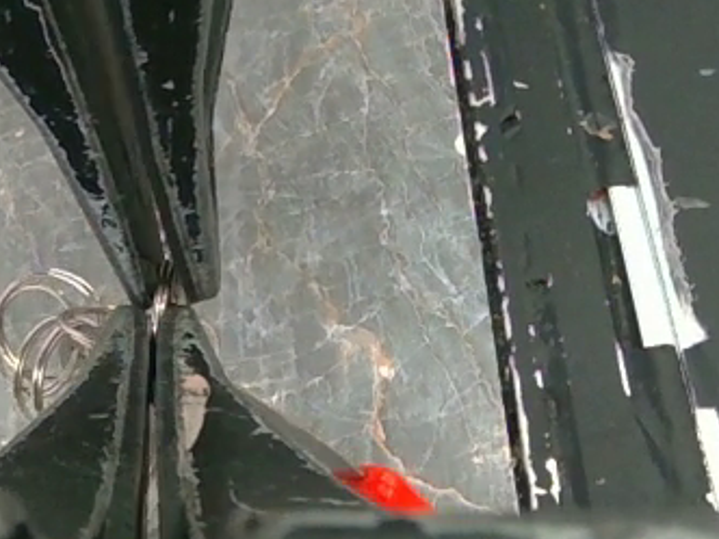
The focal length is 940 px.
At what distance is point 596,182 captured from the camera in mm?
412

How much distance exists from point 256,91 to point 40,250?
13.3 cm

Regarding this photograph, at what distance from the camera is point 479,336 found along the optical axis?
392mm

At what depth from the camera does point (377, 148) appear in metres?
0.436

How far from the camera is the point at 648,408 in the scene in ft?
1.218

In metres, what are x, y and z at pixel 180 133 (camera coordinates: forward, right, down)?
(0.117, -0.023, -0.017)

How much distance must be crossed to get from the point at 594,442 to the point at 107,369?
0.285 metres

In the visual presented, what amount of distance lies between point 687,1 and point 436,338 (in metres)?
0.189

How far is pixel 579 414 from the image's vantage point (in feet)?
1.228

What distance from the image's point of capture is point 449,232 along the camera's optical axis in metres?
0.413

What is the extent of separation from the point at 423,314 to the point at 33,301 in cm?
18.1

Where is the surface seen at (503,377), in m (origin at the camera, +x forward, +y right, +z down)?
(0.387, 0.053, 0.041)

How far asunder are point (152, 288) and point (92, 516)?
0.069 metres

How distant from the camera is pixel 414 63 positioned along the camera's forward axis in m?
0.452

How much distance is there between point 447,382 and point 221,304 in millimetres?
102

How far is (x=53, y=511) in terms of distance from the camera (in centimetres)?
7.3

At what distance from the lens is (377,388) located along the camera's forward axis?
0.388 m

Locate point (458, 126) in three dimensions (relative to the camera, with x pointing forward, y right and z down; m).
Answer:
(0.435, 0.042, -0.065)
